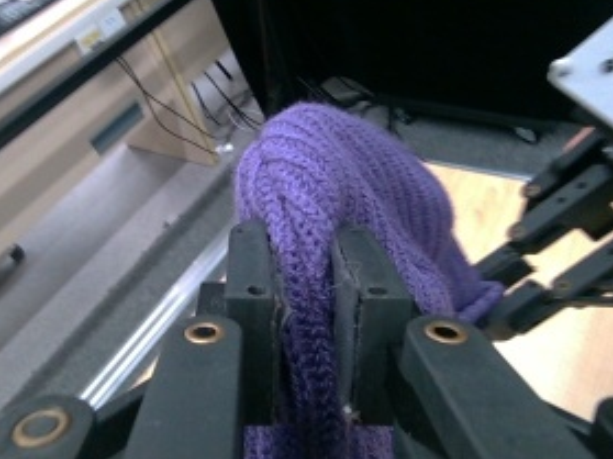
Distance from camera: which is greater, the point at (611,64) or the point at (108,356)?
The point at (108,356).
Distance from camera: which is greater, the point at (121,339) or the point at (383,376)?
The point at (121,339).
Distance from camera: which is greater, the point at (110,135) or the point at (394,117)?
The point at (394,117).
